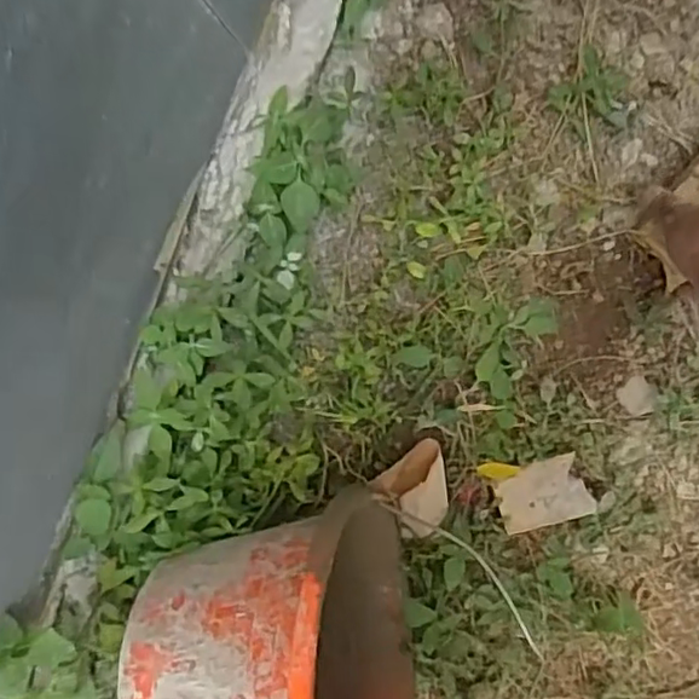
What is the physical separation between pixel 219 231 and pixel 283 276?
0.191 ft

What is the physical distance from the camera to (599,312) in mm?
589

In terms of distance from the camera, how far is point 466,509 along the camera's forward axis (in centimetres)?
59.5

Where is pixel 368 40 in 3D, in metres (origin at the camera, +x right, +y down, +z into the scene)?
(0.015, -0.246, 0.563)

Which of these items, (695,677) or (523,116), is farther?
(695,677)

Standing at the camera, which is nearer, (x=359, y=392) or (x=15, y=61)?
(x=15, y=61)

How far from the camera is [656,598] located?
605 mm

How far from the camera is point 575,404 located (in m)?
0.577

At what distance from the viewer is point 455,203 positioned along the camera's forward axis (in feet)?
1.814

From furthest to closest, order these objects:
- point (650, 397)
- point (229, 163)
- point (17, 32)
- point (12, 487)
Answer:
point (650, 397)
point (229, 163)
point (12, 487)
point (17, 32)

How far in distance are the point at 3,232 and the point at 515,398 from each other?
42.5 cm

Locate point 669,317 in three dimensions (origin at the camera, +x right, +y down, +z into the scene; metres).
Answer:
(0.262, -0.026, 0.579)

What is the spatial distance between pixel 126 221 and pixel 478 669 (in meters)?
0.489

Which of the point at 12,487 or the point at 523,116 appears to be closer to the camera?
the point at 12,487

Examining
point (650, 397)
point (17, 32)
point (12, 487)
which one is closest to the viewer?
point (17, 32)

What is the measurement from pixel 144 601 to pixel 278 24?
1.378 feet

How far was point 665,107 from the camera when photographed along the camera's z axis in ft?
1.829

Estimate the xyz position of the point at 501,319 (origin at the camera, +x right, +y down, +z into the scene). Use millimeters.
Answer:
(125, -24, 583)

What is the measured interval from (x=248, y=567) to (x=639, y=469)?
335mm

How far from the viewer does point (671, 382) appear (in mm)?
581

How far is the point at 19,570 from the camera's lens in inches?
18.28

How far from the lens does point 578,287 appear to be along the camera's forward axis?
58.5 cm

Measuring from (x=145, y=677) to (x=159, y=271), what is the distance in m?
0.276
